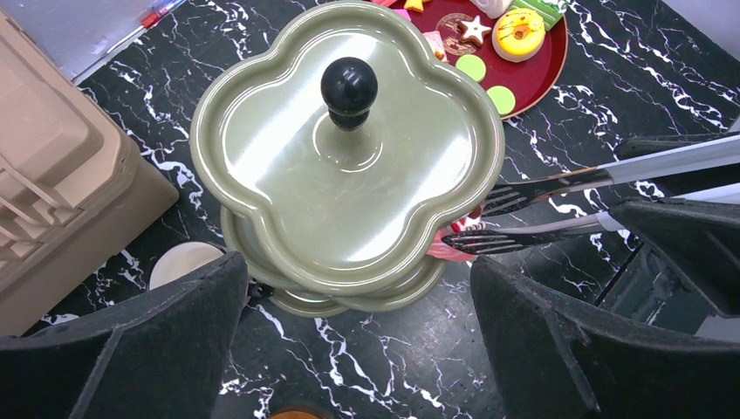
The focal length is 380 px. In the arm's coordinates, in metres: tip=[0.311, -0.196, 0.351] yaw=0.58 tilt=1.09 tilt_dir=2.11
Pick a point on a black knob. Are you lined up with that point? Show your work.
Black knob: at (347, 78)
Going straight down, the gripper lands at: (347, 270)
Offset right in the image ≈ -0.004 m
Offset up in the image ≈ 0.089 m
Image right, in the arm's axes = (cos(yaw), sin(yaw)) = (cos(0.58), sin(0.58)) = (0.836, 0.548)
Image up, in the arm's axes = (-sin(yaw), cos(yaw)) = (-0.548, 0.836)
Move = offset right * image right + offset up * image up = -0.004 * (0.836, 0.548) + 0.089 * (-0.548, 0.836) = (-0.052, 0.072) m
Goal = tip + move = (0.311, -0.196) + (-0.052, 0.072) = (0.259, -0.124) m
Distance to move = sqrt((-0.052)^2 + 0.072^2) = 0.089 m
Lined up (within 0.02 m)? 0.089 >= 0.02, so no
